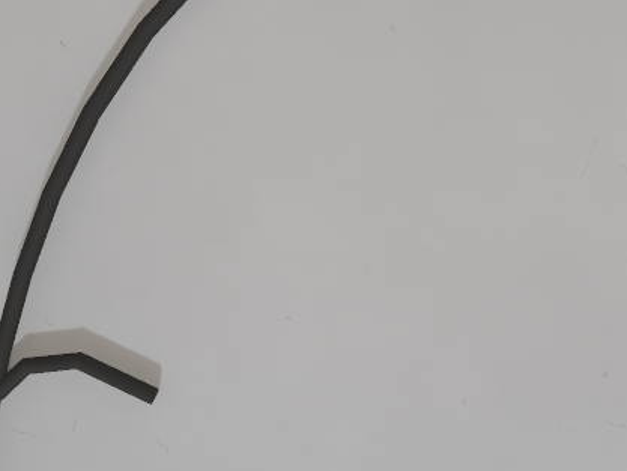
Q1. Tell me the distance between the camera and point (606, 179). Reply in plain English.
A1. Approximately 17.7 centimeters.

Q2. Depth estimate for point (93, 357), please. Reply in plain English.
A2. Depth: 19.2 centimeters.

Q3. Taking depth into account, what's the distance between point (93, 357) and point (426, 101)? Reply in plain English.
A3. Roughly 11.2 centimeters.

Q4. How far back from the lens is point (426, 101)? Reply in plain English.
A4. That's 17.8 centimeters.

Q5. Let me know the depth of point (424, 62). Reply in plain English.
A5. 17.7 centimeters.

